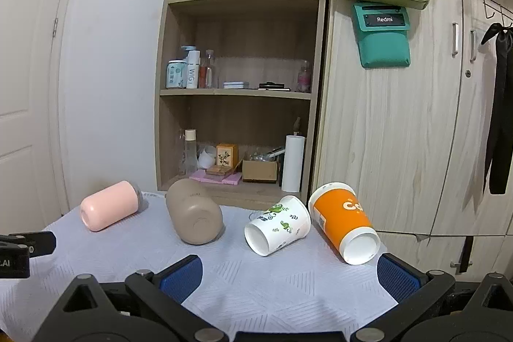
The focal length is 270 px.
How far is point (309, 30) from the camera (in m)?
0.877
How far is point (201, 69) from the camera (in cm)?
77.7
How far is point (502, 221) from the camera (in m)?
0.756
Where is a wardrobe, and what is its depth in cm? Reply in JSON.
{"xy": [402, 135], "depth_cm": 67.5}
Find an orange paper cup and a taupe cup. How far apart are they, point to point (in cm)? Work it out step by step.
Orange paper cup: at (333, 206), depth ≈ 42.2 cm
Taupe cup: at (195, 216), depth ≈ 36.4 cm
Difference in the image plane ≈ 20.0 cm
Depth difference = 42.2 − 36.4 = 5.8 cm
Distance = √(difference in the image plane² + depth difference²) = √(20.0² + 5.8²) = 20.8 cm
